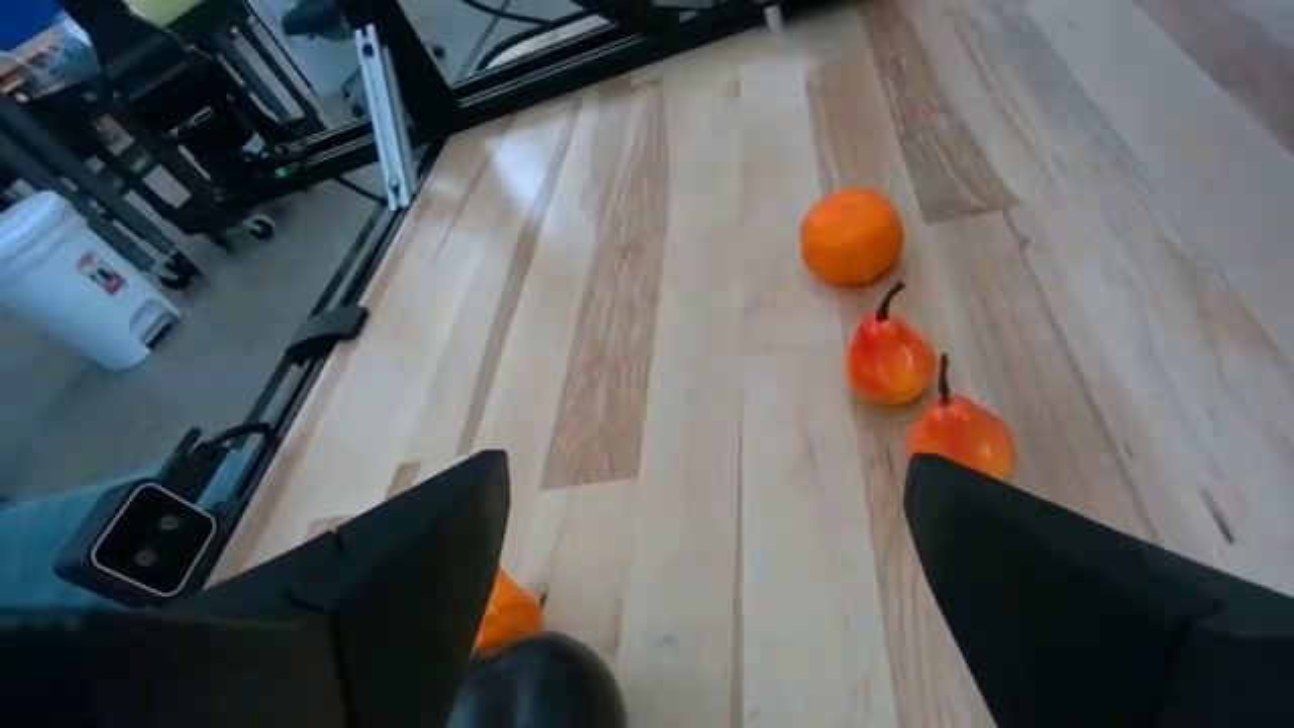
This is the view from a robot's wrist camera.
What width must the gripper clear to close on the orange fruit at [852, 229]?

Maybe 0.042 m.

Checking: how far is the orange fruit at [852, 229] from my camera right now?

Approximately 0.277 m.

